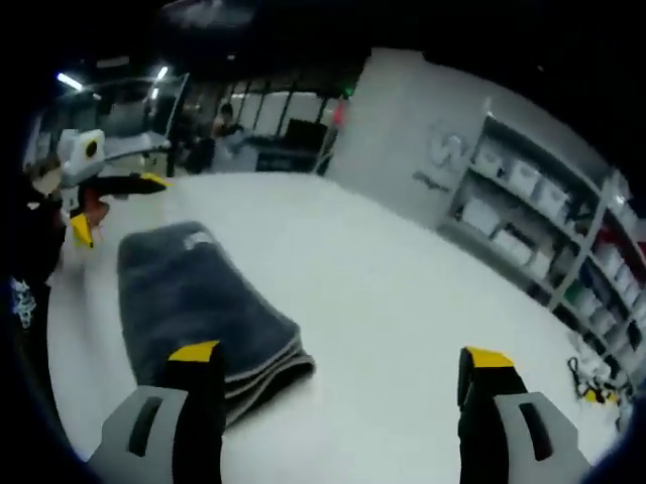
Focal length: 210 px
measured depth of the spot at pixel (267, 342): 0.18 metres.
nearer to lens (the spot at pixel (338, 155) / the spot at pixel (232, 81)): The spot at pixel (338, 155).
the spot at pixel (432, 293) camera range: 0.45 metres.
farther from lens, the spot at pixel (296, 86) or the spot at pixel (383, 198): The spot at pixel (296, 86).
the spot at pixel (371, 126) to the spot at pixel (432, 293) dist: 2.76 metres.
the spot at pixel (371, 126) camera depth: 2.53 metres.
